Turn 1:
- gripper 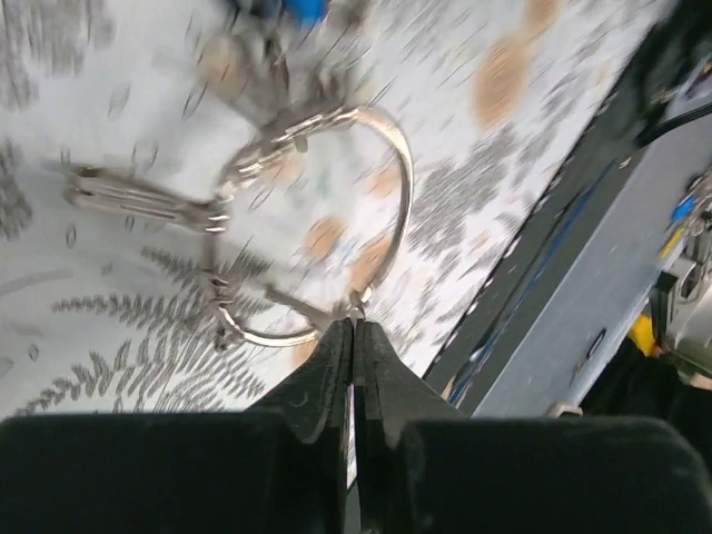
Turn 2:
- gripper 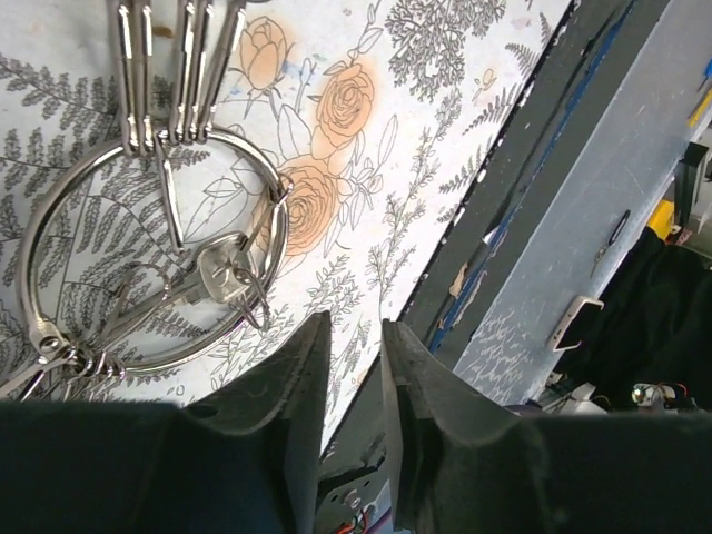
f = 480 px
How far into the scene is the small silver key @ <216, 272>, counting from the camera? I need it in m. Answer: It's about 0.164 m away.
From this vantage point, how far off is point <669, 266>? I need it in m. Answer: Roughly 0.943 m.
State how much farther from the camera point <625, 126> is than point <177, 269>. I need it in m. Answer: Estimated 0.247 m.
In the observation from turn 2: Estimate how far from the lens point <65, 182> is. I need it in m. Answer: It's 0.115 m away.
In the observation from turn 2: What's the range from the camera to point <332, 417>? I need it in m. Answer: Maybe 0.282 m.
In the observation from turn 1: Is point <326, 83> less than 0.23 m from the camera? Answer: Yes
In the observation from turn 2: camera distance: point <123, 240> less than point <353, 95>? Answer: Yes
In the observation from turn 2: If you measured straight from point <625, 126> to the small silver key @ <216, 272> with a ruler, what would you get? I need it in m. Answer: I get 0.383 m.
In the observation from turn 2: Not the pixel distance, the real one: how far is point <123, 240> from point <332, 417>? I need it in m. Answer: Somewhere around 0.183 m.
